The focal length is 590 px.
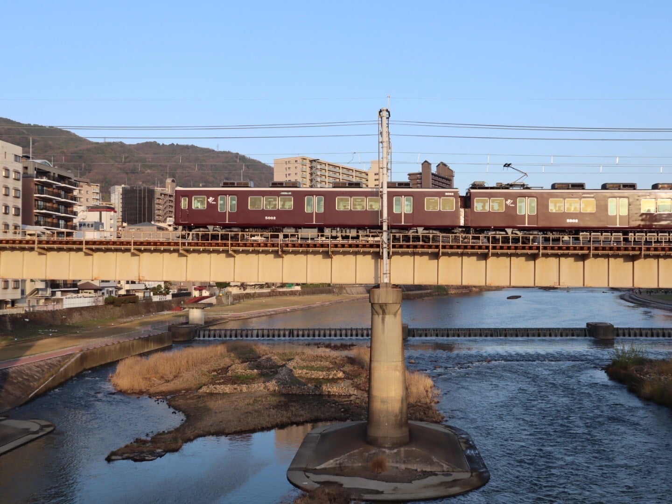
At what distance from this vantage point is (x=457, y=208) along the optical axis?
40.0m

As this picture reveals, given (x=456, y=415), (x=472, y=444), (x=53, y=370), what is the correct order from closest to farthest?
(x=472, y=444) → (x=456, y=415) → (x=53, y=370)

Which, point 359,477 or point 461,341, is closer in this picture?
point 359,477

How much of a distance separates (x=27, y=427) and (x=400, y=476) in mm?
20648

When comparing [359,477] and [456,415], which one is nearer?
[359,477]

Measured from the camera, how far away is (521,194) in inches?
1564

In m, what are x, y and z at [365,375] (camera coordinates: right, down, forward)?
(2.21, 9.41, 44.59)

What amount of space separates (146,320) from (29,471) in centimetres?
5098

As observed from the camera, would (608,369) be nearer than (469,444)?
No

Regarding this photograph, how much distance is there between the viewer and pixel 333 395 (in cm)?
3900

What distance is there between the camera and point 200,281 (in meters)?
37.7

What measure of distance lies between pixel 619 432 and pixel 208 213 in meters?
29.1

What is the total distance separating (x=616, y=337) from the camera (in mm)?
65375

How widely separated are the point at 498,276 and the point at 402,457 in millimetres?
14717

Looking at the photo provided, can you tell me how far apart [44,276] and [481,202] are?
29.7 metres

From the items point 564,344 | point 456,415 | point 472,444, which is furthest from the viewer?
point 564,344

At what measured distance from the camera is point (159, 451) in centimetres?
2828

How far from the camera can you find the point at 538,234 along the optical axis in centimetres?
4144

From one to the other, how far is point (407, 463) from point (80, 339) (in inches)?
1596

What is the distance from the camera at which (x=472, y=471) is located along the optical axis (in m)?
25.4

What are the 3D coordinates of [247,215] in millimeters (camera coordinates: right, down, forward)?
(-6231, -2535, 41156)

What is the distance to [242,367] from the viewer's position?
4759 centimetres

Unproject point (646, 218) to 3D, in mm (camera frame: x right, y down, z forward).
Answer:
(20726, -2227, 39188)
